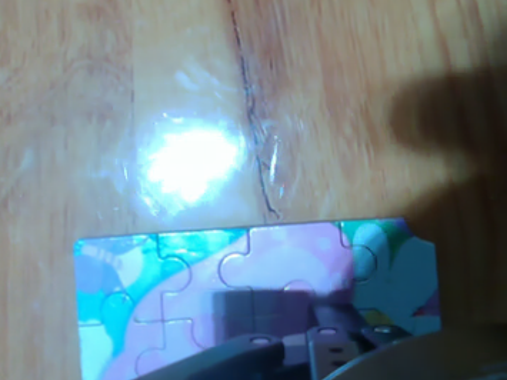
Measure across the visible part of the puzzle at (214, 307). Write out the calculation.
Physical size ≈ 12.1 cm
Edge pixels: (78, 318), (437, 290)
Apparent size = √((437 - 78)² + (318 - 290)²) = 360 px
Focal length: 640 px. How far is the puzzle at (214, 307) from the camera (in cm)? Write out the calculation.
Depth = focal length × physical size / apparent size = 640 × 12.1 / 360 = 21.5 cm
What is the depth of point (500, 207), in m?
0.210
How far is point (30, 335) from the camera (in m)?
0.227
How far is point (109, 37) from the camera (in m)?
0.221
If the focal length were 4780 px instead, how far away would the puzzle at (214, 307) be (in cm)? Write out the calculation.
Depth = focal length × physical size / apparent size = 4780 × 12.1 / 360 = 160.7 cm
